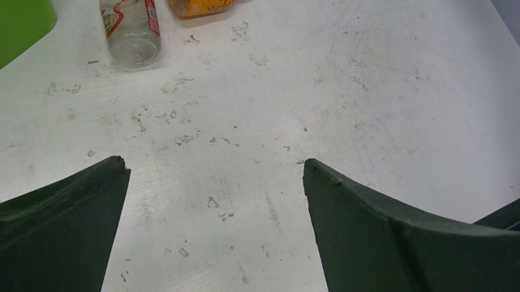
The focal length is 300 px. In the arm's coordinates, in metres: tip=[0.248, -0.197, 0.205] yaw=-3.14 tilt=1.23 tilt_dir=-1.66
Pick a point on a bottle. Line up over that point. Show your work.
Bottle: at (126, 0)
Spot straight below the gripper: (176, 201)
Gap right in the image ≈ -0.074 m
Gap up in the image ≈ 0.207 m
Image right, in the arm's axes = (cos(yaw), sin(yaw)) = (cos(-3.14), sin(-3.14)) = (-1.000, -0.002)
Image up, in the arm's axes = (-sin(yaw), cos(yaw)) = (0.002, -1.000)
Move = gap right · image right + gap up · image up = -0.074 · (-1.000, -0.002) + 0.207 · (0.002, -1.000) = (0.074, -0.207) m
Goal = tip + move = (0.248, -0.197) + (0.074, -0.207) = (0.322, -0.404) m
Length of the move = √(0.074² + (-0.207)²) = 0.220 m
Already lined up (within 0.02 m)? 0.220 ≥ 0.02, so no
